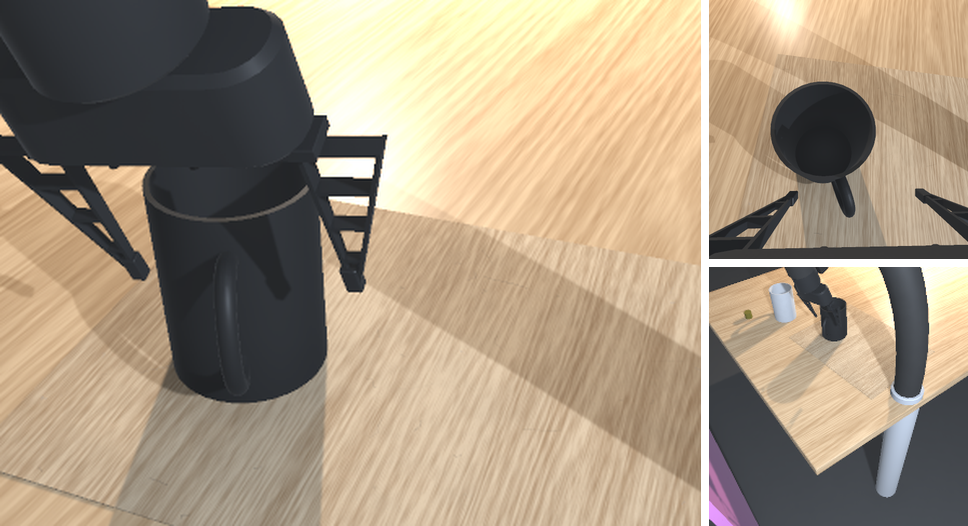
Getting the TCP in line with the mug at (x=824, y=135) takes 2 inches to the left and 2 inches up.
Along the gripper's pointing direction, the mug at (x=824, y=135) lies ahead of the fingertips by 4 inches.
